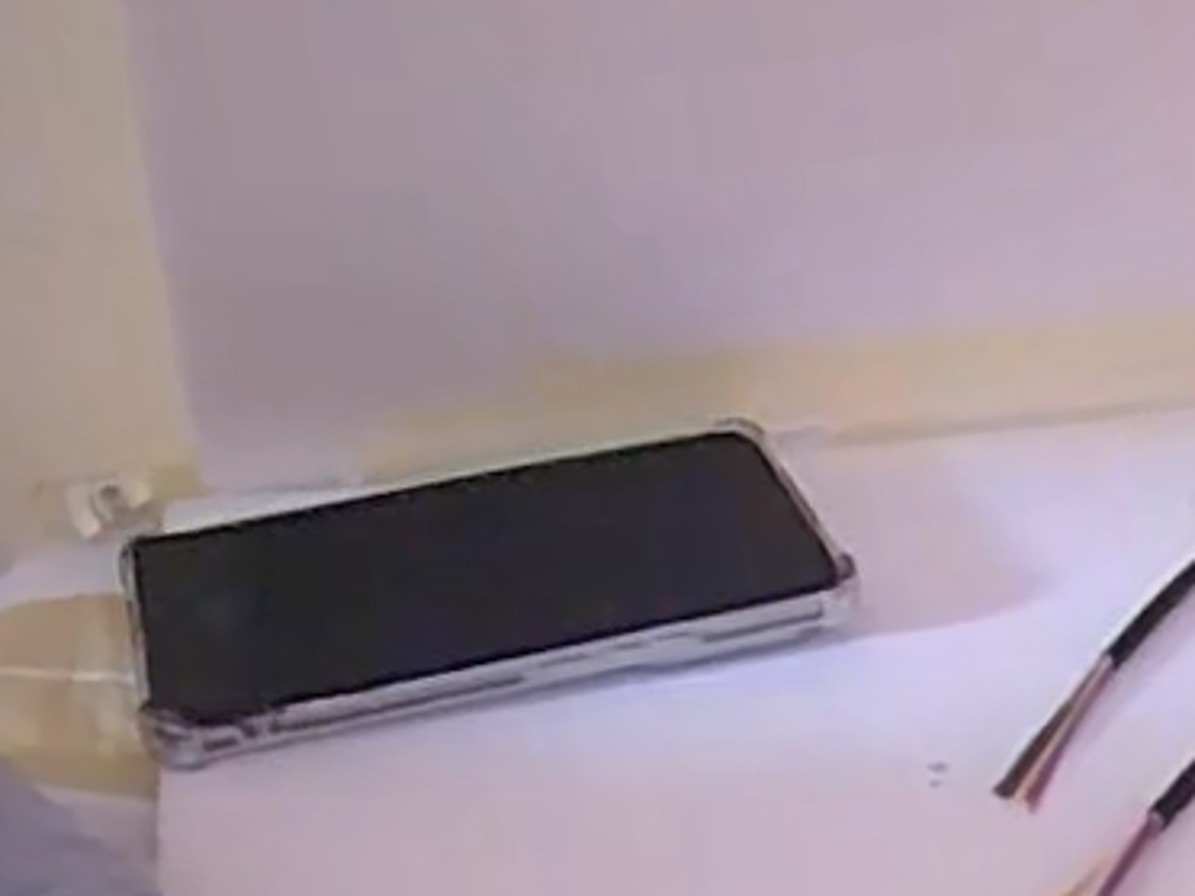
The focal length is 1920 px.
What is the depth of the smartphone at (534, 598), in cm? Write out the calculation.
Edges: (137, 658), (819, 518)
True size across the line of sight ≈ 16.4 cm
Apparent size = sqrt((819 - 137)^2 + (658 - 518)^2) = 696 px
Depth = focal length * true size / apparent size = 1920 * 16.4 / 696 = 45.2 cm
